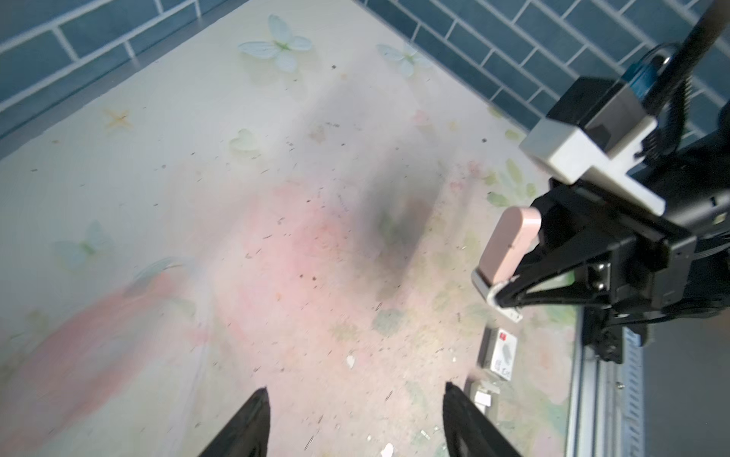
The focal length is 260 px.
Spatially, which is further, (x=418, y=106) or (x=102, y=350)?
(x=418, y=106)

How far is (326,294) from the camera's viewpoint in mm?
305

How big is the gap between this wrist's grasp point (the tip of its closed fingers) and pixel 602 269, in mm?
188

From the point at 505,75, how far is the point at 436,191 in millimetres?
313

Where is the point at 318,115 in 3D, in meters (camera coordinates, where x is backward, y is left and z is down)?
(-0.385, 0.057, -0.186)

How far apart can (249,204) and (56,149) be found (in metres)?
0.197

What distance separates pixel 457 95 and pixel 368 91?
7.60 inches

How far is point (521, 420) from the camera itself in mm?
331

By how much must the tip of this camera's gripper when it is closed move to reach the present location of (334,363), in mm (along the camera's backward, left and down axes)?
(-190, 23, 68)

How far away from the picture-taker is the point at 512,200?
0.461 metres

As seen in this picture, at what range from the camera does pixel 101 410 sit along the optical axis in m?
0.217

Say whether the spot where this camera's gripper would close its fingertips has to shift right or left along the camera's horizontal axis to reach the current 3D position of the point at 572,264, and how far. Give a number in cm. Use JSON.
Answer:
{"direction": "right", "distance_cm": 15.1}

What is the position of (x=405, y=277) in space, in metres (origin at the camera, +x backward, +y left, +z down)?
(-0.345, -0.067, 0.037)

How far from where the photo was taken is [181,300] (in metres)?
0.260

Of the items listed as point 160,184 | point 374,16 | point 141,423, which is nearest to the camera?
point 141,423

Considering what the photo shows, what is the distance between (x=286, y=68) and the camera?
0.395m

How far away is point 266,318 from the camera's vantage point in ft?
0.911

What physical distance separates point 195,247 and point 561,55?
653 millimetres

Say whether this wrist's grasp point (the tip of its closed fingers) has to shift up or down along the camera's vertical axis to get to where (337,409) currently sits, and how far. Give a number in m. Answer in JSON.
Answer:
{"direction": "down", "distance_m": 0.108}

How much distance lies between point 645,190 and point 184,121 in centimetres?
43.6

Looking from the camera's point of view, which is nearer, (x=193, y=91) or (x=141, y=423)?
(x=141, y=423)

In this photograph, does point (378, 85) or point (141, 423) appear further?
point (378, 85)

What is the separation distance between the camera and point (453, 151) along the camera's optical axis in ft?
1.485

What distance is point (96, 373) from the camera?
22.4 centimetres

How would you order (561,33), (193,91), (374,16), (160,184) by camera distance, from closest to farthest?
(160,184) < (193,91) < (561,33) < (374,16)

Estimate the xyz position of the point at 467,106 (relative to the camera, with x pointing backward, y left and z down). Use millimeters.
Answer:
(-500, -219, -257)

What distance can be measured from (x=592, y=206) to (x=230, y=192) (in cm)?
34.6
